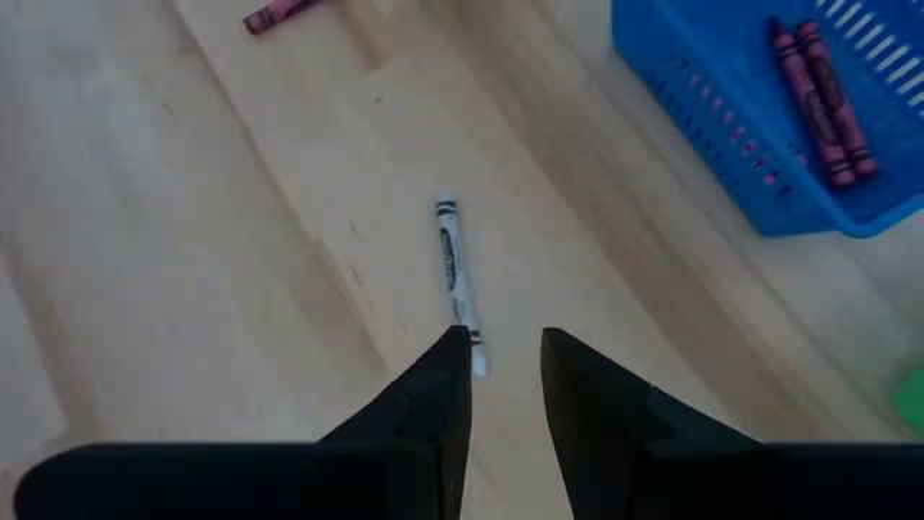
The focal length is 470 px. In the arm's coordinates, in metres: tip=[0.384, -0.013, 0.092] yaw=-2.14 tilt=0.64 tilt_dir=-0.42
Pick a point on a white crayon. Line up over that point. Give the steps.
White crayon: pixel (448, 208)
Spot straight below the gripper: (514, 367)
Offset right in the image ≈ -0.029 m
Offset up in the image ≈ 0.072 m
Image right, in the arm's axes = (cos(yaw), sin(yaw)) = (cos(-2.14), sin(-2.14)) = (-0.539, -0.842)
Image up, in the arm's axes = (-sin(yaw), cos(yaw)) = (0.842, -0.539)
Move = offset right × image right + offset up × image up = -0.029 × (-0.539, -0.842) + 0.072 × (0.842, -0.539) = (0.076, -0.014) m
Goal = tip + move = (0.384, -0.013) + (0.076, -0.014) = (0.460, -0.027) m
Length of the move = √(0.076² + (-0.014)²) = 0.077 m
Already lined up (within 0.02 m)? 0.077 ≥ 0.02, so no
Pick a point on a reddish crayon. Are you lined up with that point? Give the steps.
Reddish crayon: pixel (816, 52)
Spot straight below the gripper: (514, 367)
Offset right in the image ≈ 0.144 m
Offset up in the image ≈ 0.143 m
Image right, in the arm's axes = (cos(yaw), sin(yaw)) = (cos(-2.14), sin(-2.14)) = (-0.539, -0.842)
Image up, in the arm's axes = (-sin(yaw), cos(yaw)) = (0.842, -0.539)
Move = offset right × image right + offset up × image up = 0.144 × (-0.539, -0.842) + 0.143 × (0.842, -0.539) = (0.043, -0.198) m
Goal = tip + move = (0.384, -0.013) + (0.043, -0.198) = (0.427, -0.211) m
Length of the move = √(0.043² + (-0.198)²) = 0.203 m
Lined up (within 0.02 m)? 0.203 ≥ 0.02, so no
